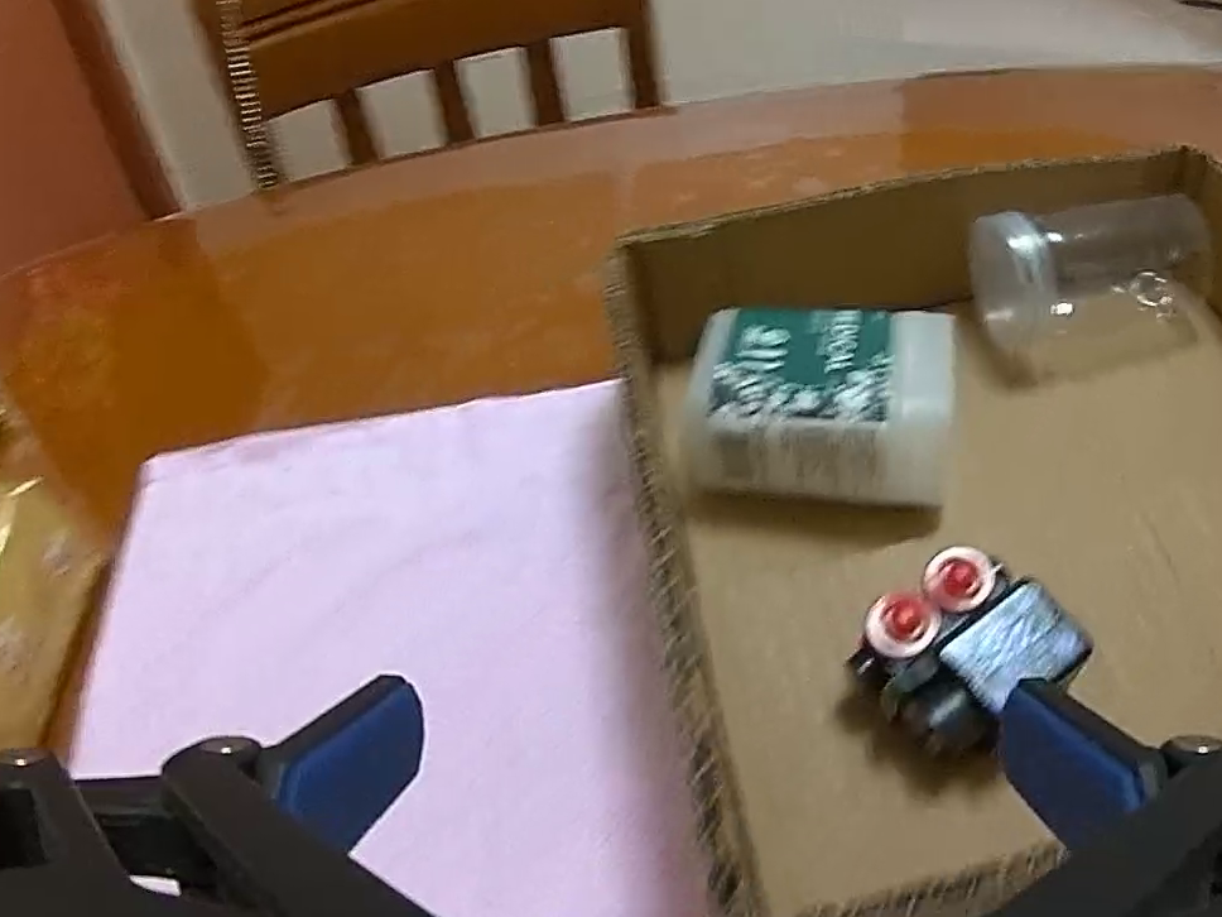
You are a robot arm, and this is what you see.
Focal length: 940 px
Input: Determine the distance from the green label at x=789, y=365 to the cardboard box at x=1217, y=502.
A) 13.2 inches B) 2.8 inches C) 6.1 inches
Output: C)
Input: the green label at x=789, y=365 how wide
A) 18.2 inches B) 9.0 inches C) 2.2 inches D) 4.4 inches
Output: C)
Input: please estimate depth for the cardboard box at x=1217, y=502
A) 1.1 inches B) 11.3 inches C) 5.3 inches D) 2.5 inches
Output: B)
